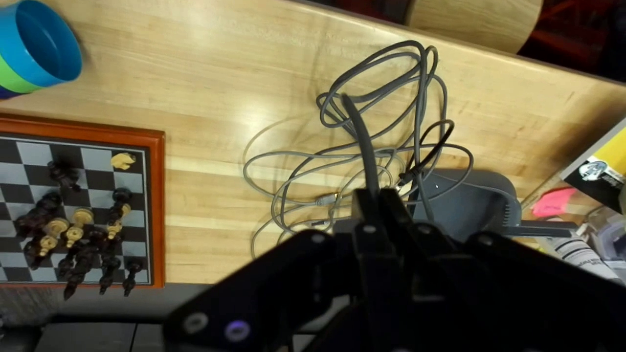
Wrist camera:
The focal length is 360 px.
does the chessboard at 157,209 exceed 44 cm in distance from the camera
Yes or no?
Yes.
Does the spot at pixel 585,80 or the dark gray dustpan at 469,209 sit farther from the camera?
dark gray dustpan at 469,209
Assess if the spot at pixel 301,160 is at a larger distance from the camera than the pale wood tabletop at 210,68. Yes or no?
Yes.
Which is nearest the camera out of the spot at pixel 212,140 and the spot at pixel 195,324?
spot at pixel 195,324
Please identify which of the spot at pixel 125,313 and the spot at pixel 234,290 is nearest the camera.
spot at pixel 234,290
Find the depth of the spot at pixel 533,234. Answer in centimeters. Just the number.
69.9
